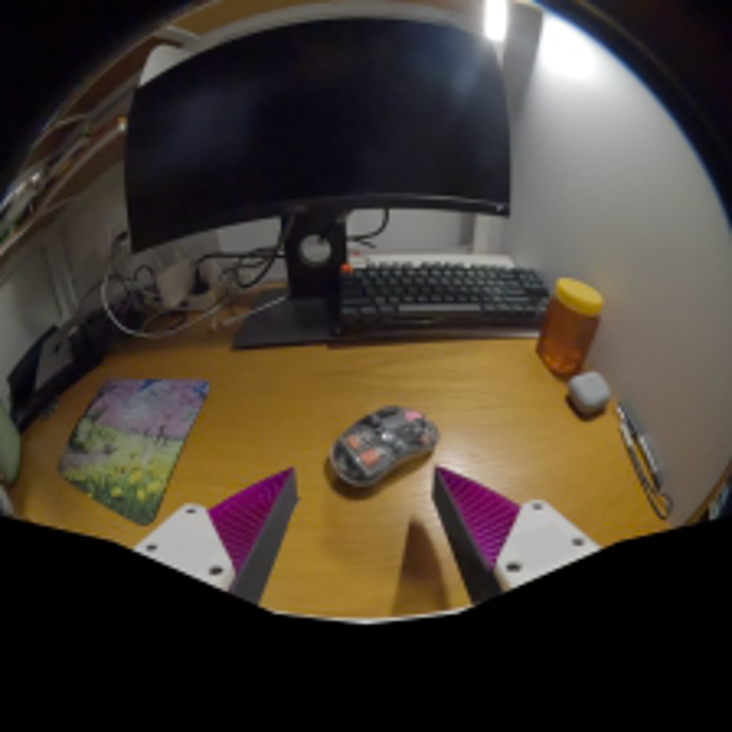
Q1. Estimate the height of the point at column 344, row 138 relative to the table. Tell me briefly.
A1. Its height is 27.3 cm.

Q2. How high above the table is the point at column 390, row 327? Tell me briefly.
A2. Its height is 2.4 cm.

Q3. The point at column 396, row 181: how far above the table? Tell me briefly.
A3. It's 21.3 cm up.

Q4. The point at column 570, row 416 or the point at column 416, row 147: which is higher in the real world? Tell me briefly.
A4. It's the point at column 416, row 147.

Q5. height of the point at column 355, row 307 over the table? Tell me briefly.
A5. It's 5.2 cm up.

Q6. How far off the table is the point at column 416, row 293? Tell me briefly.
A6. Its height is 5.7 cm.

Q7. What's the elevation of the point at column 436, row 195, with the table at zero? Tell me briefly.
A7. It's 19.6 cm up.

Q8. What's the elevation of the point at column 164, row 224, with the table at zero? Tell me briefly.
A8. Its height is 20.8 cm.

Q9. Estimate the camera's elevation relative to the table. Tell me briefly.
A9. It's 22.7 cm up.

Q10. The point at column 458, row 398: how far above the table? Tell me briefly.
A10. It's 0.0 cm up.

